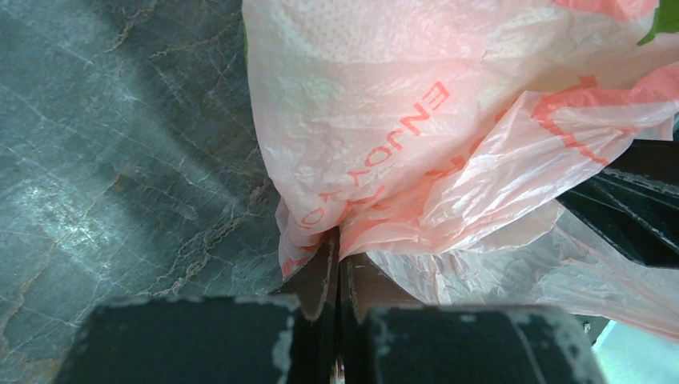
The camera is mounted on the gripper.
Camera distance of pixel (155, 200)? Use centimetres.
It's roughly 11.6 cm from the lens.

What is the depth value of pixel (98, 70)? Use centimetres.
The depth is 10.2 cm.

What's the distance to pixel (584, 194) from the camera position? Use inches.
Approximately 5.2 in.

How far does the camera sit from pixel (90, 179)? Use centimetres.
That's 10.6 cm.

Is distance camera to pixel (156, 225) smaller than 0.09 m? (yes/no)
no

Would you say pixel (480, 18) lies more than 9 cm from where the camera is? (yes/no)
yes

